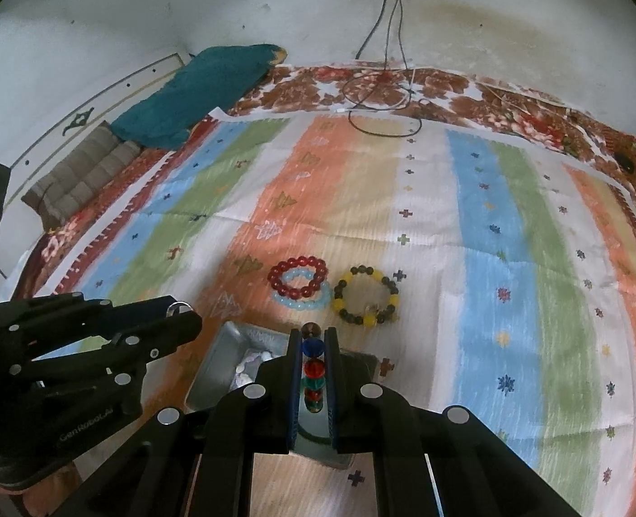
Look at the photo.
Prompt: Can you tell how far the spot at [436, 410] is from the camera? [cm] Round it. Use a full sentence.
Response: The camera is separated from the spot at [436, 410] by 21 centimetres.

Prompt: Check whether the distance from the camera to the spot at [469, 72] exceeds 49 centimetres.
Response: Yes.

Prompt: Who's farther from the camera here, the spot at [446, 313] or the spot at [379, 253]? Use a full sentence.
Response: Of the spot at [446, 313] and the spot at [379, 253], the more remote from the camera is the spot at [379, 253].

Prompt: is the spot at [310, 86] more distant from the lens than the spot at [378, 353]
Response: Yes.

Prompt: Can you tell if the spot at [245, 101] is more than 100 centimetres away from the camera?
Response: No.

